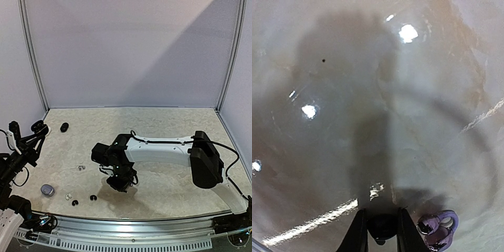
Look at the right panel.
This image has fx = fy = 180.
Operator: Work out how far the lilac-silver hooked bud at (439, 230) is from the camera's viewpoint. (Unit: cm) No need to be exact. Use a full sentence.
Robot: The depth of the lilac-silver hooked bud at (439, 230) is 9 centimeters.
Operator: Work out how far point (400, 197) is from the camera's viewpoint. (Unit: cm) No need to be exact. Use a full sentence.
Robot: The depth of point (400, 197) is 9 centimeters.
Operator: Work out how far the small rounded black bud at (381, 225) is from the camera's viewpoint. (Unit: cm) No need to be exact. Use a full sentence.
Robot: The depth of the small rounded black bud at (381, 225) is 9 centimeters.
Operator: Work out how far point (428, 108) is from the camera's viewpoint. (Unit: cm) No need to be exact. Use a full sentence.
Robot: The depth of point (428, 108) is 7 centimeters.
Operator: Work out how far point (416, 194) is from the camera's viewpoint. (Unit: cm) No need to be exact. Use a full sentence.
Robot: The depth of point (416, 194) is 9 centimeters.
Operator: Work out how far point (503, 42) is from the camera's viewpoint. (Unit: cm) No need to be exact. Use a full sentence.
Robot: The depth of point (503, 42) is 6 centimeters.
